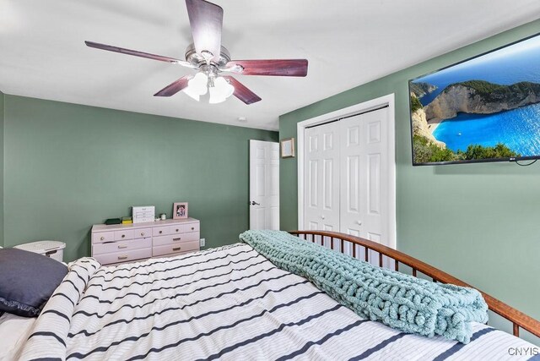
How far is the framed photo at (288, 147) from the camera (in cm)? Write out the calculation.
Edges: (287, 138), (287, 157)
Actual size ≈ 27.3 cm
Size in the image = 157 - 138 = 19 px
Focal length ≈ 240 px
Distance from the camera = focal length × actual size / size in the image = 240 × 27.3 / 19 = 344.8 cm
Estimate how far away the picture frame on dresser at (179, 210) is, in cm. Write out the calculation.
Edges: (180, 202), (180, 219)
Actual size ≈ 25.6 cm
Size in the image = 219 - 202 = 17 px
Distance from the camera = focal length × actual size / size in the image = 240 × 25.6 / 17 = 361.4 cm
